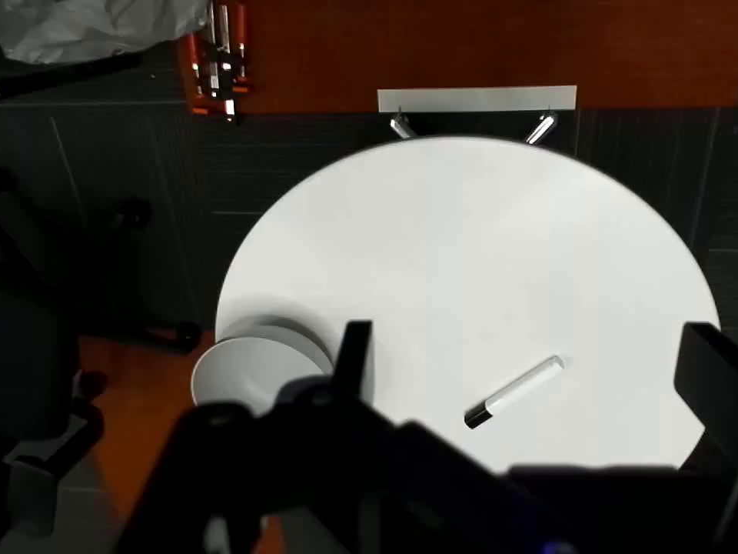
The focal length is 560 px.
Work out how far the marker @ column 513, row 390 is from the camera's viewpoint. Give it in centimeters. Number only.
65

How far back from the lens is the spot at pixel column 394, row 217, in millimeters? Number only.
597

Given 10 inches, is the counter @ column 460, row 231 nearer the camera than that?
no

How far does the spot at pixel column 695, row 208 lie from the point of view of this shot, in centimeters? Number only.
130

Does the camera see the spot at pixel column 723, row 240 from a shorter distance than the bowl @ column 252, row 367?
no

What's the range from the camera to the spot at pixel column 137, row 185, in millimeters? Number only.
1536

